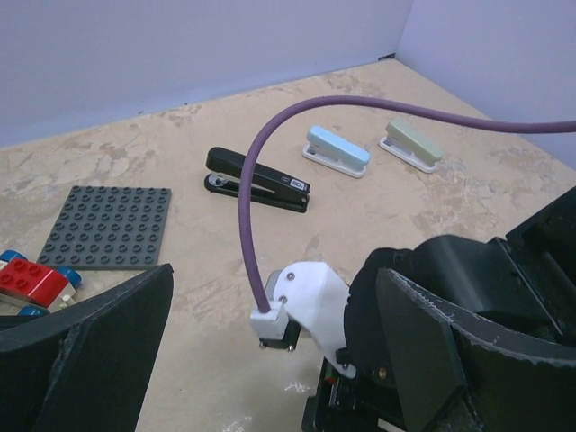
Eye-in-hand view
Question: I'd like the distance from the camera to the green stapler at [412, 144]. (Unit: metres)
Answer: 0.574 m.

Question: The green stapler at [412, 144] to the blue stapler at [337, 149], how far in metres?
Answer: 0.135 m.

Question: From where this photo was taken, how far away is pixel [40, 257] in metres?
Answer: 0.384 m.

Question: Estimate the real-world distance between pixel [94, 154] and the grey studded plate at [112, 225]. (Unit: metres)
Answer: 0.161 m.

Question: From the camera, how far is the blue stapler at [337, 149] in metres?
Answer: 0.537 m.

